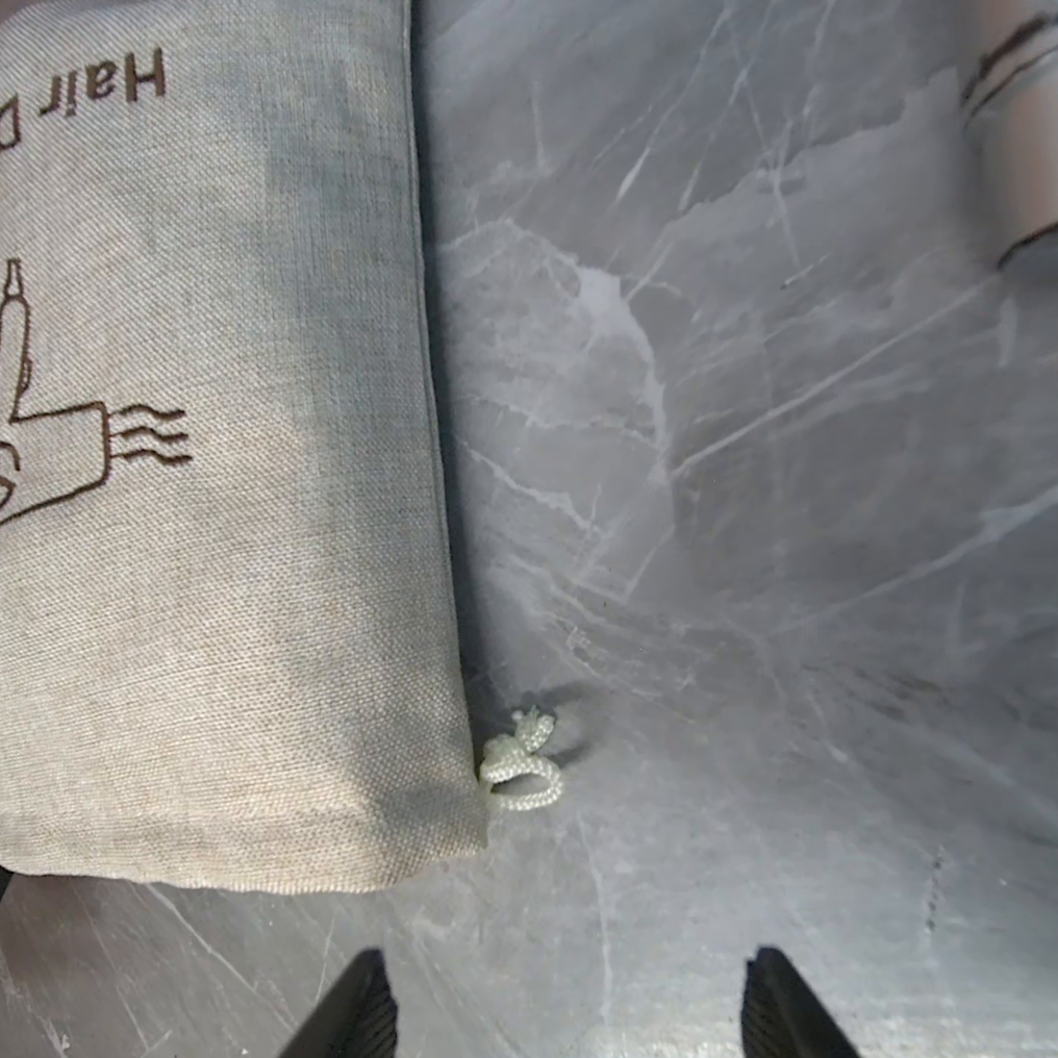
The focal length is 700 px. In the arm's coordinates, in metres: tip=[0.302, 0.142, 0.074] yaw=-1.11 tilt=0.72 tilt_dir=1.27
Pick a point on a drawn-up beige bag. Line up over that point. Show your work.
Drawn-up beige bag: at (197, 693)
Spot straight below the gripper: (732, 848)
Offset right in the image ≈ -0.101 m
Offset up in the image ≈ 0.029 m
Image right, in the arm's axes = (cos(yaw), sin(yaw)) = (cos(-1.11), sin(-1.11)) = (0.445, -0.896)
Image up, in the arm's axes = (-sin(yaw), cos(yaw)) = (0.896, 0.445)
Move = offset right · image right + offset up · image up = -0.101 · (0.445, -0.896) + 0.029 · (0.896, 0.445) = (-0.019, 0.103) m
New position = tip + move = (0.302, 0.142) + (-0.019, 0.103) = (0.283, 0.245) m
Length of the move = √((-0.019)² + 0.103²) = 0.105 m
Lined up already (within 0.02 m)? 0.105 ≥ 0.02, so no
